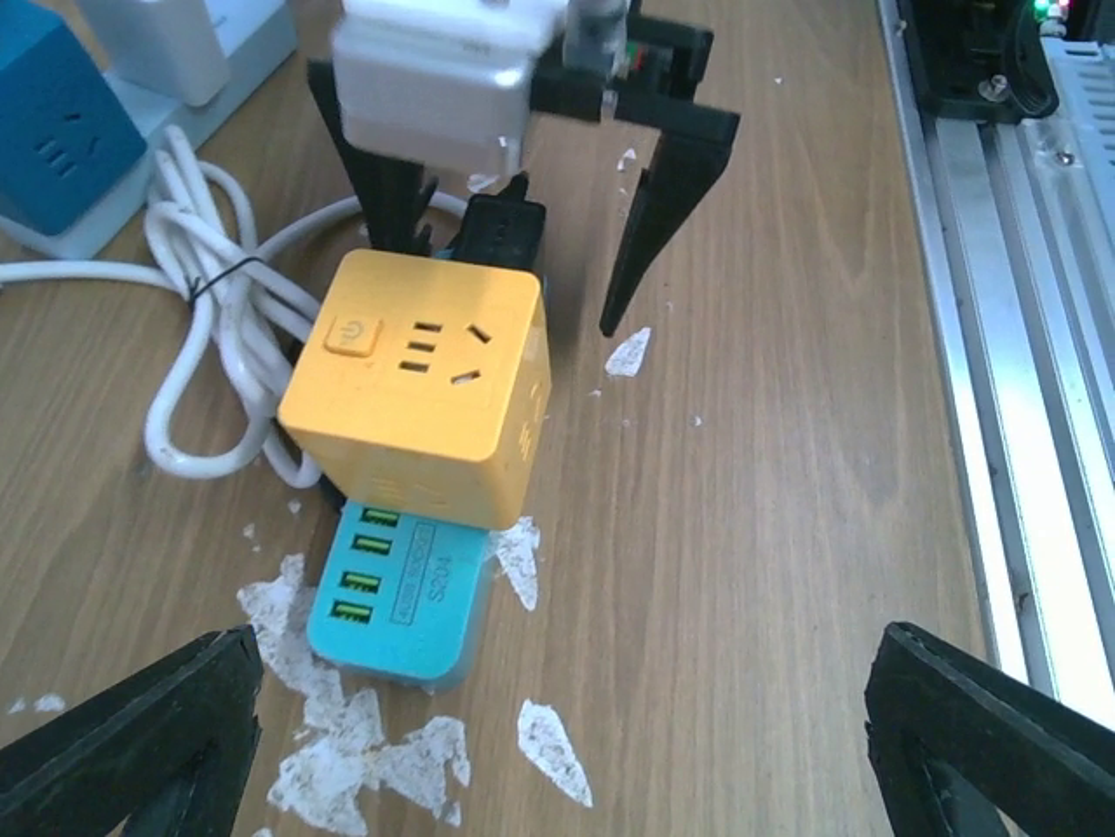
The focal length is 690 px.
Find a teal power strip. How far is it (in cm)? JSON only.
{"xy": [401, 605], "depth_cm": 21.2}
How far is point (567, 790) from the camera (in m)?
0.218
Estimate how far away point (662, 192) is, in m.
0.204
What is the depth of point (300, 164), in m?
0.330
